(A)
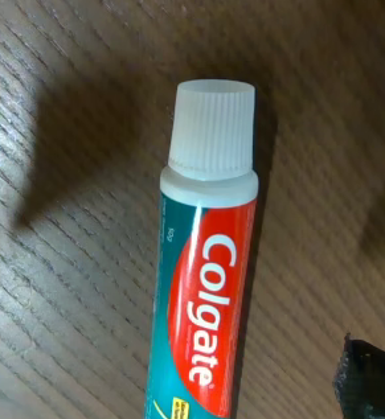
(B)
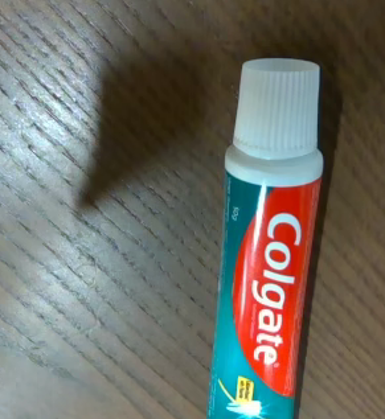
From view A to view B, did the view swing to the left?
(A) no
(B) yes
B

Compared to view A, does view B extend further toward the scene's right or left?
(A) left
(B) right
A

